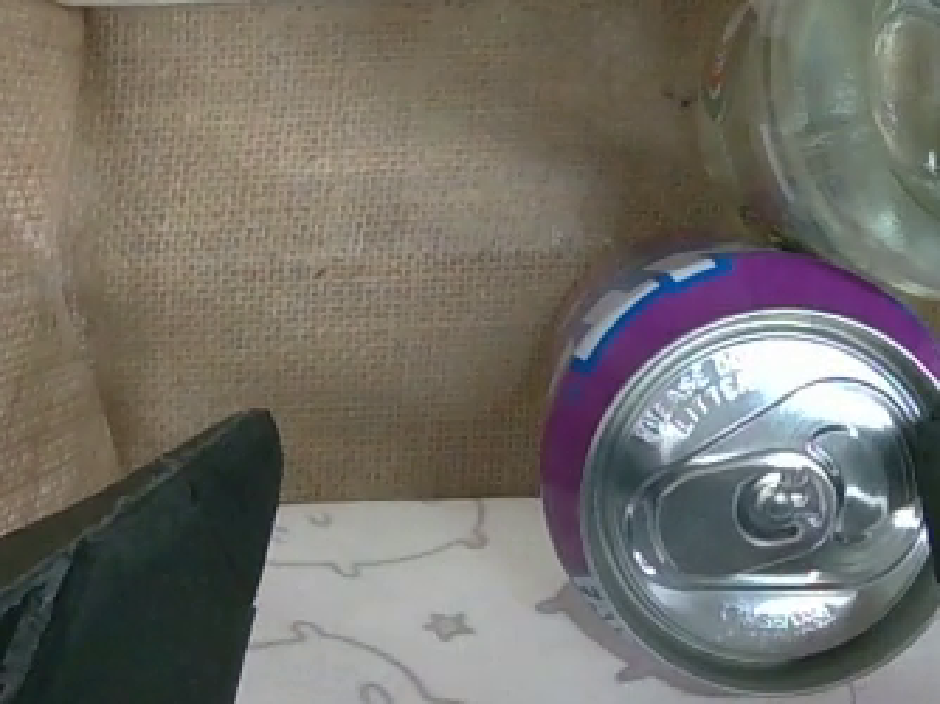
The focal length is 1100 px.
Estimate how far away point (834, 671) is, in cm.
15.2
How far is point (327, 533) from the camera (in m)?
0.241
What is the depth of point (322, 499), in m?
0.259
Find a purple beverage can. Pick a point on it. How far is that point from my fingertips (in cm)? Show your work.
Where the fingertips would meet: at (600, 447), depth ≈ 14.9 cm
Purple beverage can: at (733, 508), depth ≈ 14.7 cm
Forward = object depth - fingertip depth = 14.7 - 14.9 = -0.2 cm
Right of the fingertips ≈ 1.8 cm
Down from the fingertips ≈ 0.8 cm
Total distance = √(forward² + right² + down²) = √((-0.2)² + 1.8² + 0.8²) = 2.0 cm
